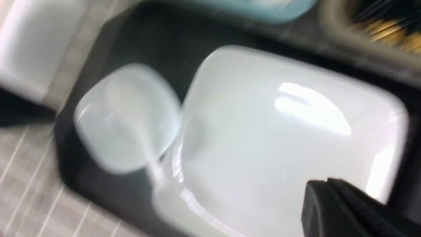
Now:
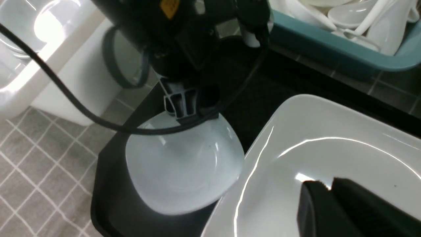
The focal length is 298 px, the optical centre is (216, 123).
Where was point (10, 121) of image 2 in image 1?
out of view
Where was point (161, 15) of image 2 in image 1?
moved
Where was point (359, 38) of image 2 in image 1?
out of view
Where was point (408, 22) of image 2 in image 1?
out of view
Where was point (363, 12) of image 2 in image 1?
out of view
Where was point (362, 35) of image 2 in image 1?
out of view
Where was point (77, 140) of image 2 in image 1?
hidden
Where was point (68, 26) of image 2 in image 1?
out of view
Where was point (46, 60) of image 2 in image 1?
out of view
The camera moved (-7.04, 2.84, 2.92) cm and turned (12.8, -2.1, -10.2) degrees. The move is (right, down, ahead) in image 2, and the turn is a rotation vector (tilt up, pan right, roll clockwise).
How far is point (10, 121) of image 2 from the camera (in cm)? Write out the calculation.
Match in image 1: out of view, so can't triangulate
Depth by eye ≈ 43.8 cm
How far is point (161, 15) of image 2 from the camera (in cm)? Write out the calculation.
Match in image 1: it moved, so can't triangulate
Depth by eye ≈ 22.9 cm
